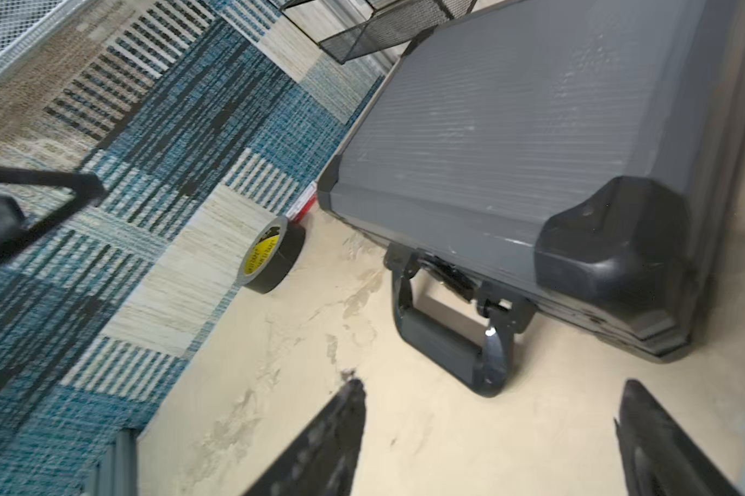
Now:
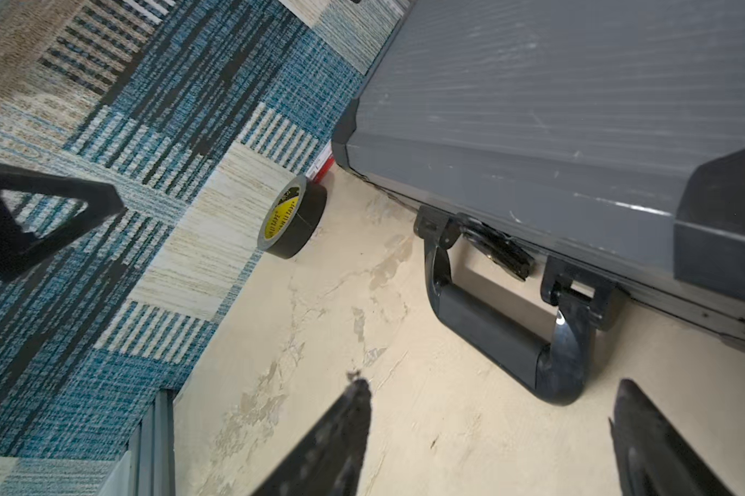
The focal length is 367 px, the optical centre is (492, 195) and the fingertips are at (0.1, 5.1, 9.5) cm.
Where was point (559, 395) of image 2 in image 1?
[490, 388]
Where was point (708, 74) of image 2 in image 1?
[562, 161]
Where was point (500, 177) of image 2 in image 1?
[444, 223]
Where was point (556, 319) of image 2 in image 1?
[488, 329]
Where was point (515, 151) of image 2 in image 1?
[455, 205]
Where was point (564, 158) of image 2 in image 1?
[481, 210]
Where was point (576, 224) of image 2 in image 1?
[486, 253]
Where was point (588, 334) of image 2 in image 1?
[508, 337]
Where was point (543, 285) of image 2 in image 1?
[478, 302]
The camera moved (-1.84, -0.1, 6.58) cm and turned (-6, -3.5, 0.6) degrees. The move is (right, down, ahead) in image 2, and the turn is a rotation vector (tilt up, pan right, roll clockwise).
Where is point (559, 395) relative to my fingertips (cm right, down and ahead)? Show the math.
Same point in image 1: (490, 388)
Lens distortion: small
Without the rotation = (490, 388) rotated by (6, 3.5, -0.6) degrees = (514, 341)
Shift in y = 341 − 395 = -54 px
Pixels from centre = 341 − 195 = 146 px
Depth = (focal length × move down − pixels from centre × move ahead) ÷ shift = (367 × (-0.1) − 146 × 6.58) ÷ (-54) = (-36.7 − 960.68) ÷ (-54) = -997.38 ÷ (-54) = 18.5 cm
Right of the camera ≈ 3.4 cm
Down from the camera ≈ 9.4 cm
From the fingertips = (right, down, depth) − fingertips = (3.4, 9.4, 18.5) − (0.1, 5.1, 9.5) = (3.3, 4.3, 9.0) cm
Between the fingers? no
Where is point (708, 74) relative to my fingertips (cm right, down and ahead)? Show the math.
Same point in image 1: (562, 161)
Lens distortion: small
Without the rotation = (562, 161) rotated by (6, 3.5, -0.6) degrees = (586, 120)
Shift in x = 586 − 708 = -122 px
Pixels from centre = 586 − 492 = 94 px
Depth = (focal length × move right − pixels from centre × move ahead) ÷ shift = (367 × (-1.84) − 94 × 6.58) ÷ (-122) = (-675.28 − 618.52) ÷ (-122) = -1293.8 ÷ (-122) = 10.6 cm
Right of the camera ≈ 6.3 cm
Down from the camera ≈ -3.3 cm
From the fingertips = (right, down, depth) − fingertips = (6.3, -3.3, 10.6) − (0.1, 5.1, 9.5) = (6.2, -8.4, 1.1) cm
Between the fingers? no
